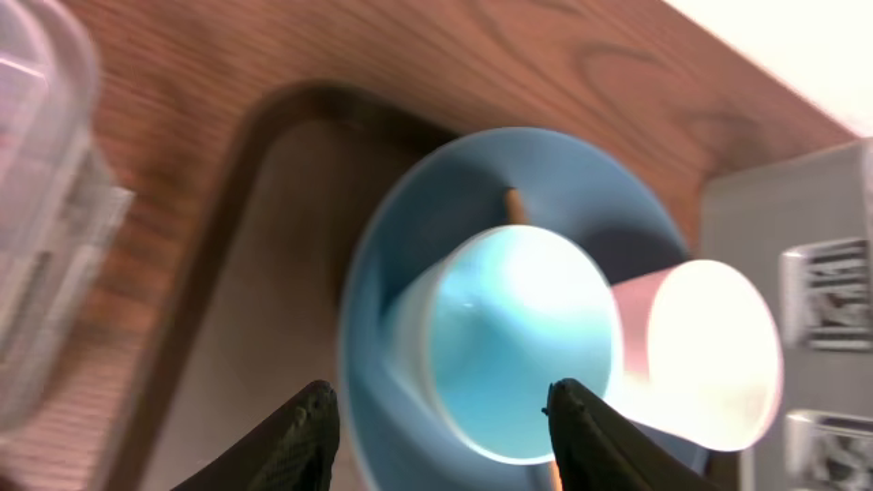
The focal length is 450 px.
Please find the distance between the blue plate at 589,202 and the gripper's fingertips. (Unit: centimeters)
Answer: approx 18.6 cm
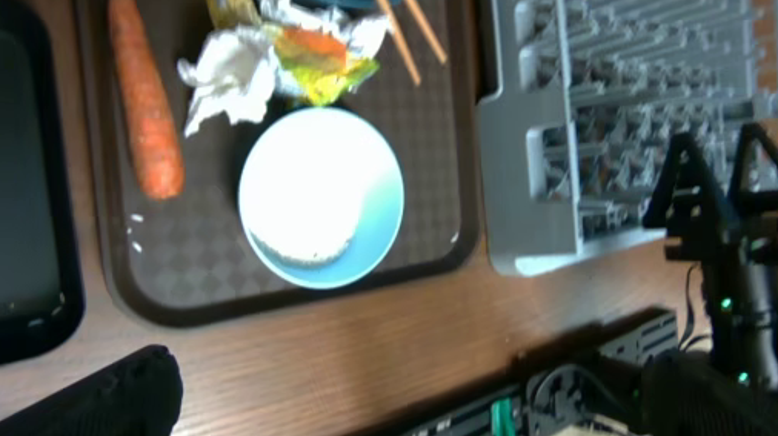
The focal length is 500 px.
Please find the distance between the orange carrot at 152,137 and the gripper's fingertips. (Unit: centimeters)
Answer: approx 25.6 cm
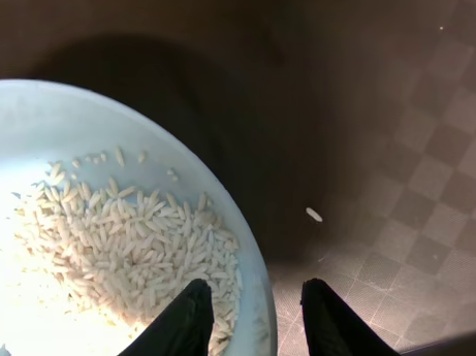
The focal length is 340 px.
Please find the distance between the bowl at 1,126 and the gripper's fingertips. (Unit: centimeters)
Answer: approx 8.5 cm
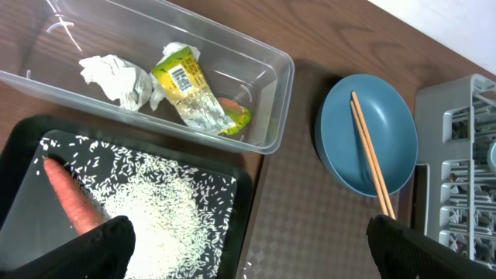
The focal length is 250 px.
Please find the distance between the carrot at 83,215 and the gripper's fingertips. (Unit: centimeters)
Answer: approx 26.3 cm
